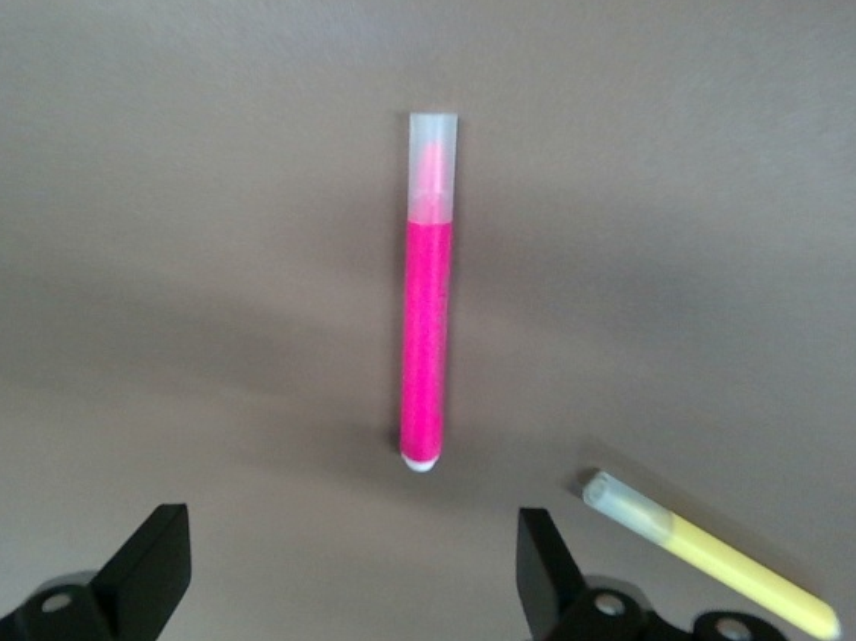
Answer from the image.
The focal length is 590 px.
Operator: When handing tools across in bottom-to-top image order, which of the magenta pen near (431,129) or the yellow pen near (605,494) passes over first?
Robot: the yellow pen
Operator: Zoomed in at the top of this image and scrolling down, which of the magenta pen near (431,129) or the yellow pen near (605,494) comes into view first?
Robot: the magenta pen
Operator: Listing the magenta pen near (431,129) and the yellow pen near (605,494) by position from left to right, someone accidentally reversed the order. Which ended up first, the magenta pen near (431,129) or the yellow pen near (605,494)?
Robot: the yellow pen
